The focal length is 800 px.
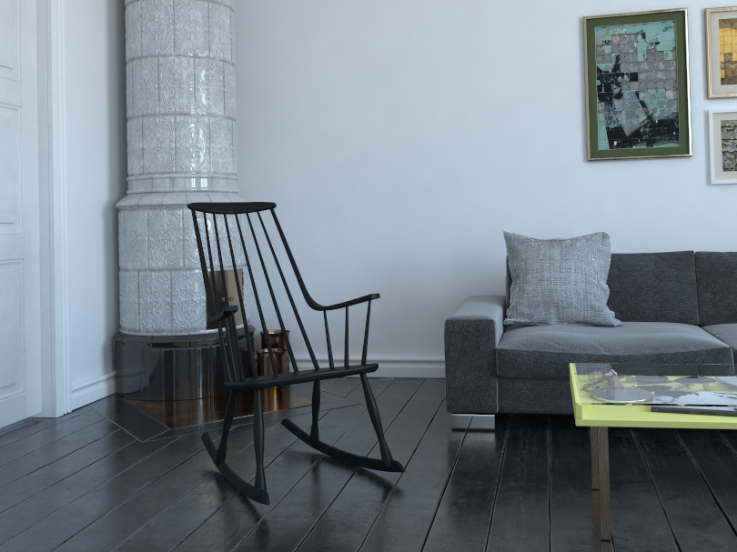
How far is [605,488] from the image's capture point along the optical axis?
7.47 feet

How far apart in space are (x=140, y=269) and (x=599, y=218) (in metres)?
2.51

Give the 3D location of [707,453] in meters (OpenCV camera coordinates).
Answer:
(1.28, 0.67, 3.05)

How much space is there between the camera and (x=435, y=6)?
4.52 meters

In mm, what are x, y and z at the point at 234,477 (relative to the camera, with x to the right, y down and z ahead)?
(-462, 693, 2872)

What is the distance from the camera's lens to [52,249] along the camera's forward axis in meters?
3.95

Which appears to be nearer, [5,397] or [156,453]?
[156,453]

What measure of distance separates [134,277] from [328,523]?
2.27 m

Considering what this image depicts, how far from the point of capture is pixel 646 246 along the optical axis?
4.36m

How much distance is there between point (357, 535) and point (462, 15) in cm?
312

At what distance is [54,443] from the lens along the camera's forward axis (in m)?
3.53

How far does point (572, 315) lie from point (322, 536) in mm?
1849

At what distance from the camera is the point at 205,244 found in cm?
430

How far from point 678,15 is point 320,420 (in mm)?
2867

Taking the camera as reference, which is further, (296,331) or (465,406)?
(296,331)

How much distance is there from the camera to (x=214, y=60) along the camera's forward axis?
14.2 feet

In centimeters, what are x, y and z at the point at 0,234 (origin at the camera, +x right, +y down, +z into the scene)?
(-166, -19, 369)

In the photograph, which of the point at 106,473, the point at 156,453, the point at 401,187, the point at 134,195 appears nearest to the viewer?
the point at 106,473

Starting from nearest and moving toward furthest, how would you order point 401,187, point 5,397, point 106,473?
1. point 106,473
2. point 5,397
3. point 401,187

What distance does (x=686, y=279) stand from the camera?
3.96 m

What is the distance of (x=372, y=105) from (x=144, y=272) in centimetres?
159

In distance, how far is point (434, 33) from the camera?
178 inches

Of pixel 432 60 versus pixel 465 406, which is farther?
pixel 432 60
